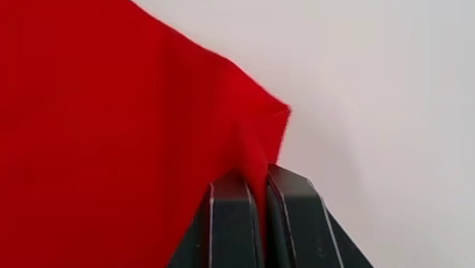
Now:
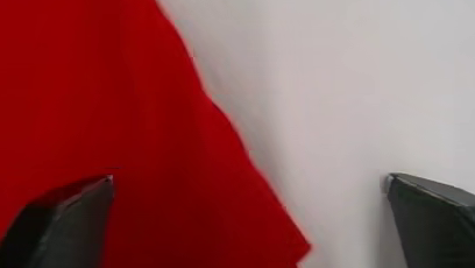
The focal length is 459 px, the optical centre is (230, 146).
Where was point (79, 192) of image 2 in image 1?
on the gripper
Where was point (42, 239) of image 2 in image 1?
on the gripper
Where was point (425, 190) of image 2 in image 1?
on the gripper
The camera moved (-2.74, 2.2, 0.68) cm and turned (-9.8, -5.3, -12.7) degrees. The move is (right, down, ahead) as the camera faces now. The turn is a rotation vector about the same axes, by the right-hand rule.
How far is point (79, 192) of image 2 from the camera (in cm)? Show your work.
In image 1: it moves with the camera, so can't triangulate
Depth ≈ 8.1 cm
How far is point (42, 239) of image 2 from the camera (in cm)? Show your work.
In image 1: it moves with the camera, so can't triangulate
Depth ≈ 6.5 cm
